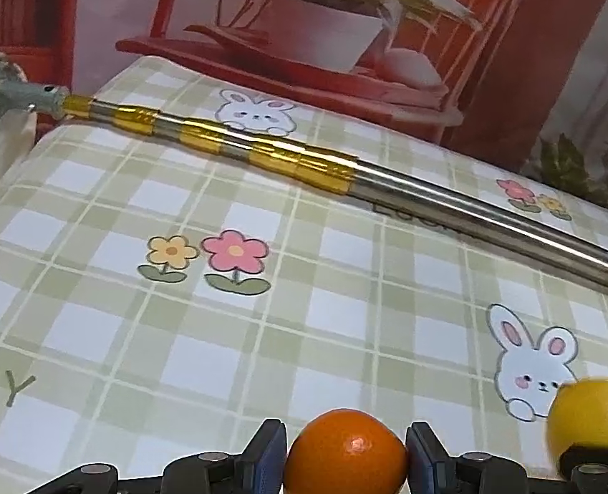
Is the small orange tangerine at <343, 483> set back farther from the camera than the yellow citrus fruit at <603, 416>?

No.

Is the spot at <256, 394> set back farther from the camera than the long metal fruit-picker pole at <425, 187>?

No.

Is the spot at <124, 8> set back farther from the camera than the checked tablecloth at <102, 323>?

Yes.

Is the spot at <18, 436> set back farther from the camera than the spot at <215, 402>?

No.

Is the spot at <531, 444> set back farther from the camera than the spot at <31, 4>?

No.

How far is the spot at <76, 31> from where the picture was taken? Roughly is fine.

The spot at <76, 31> appears at a camera distance of 0.61 m.

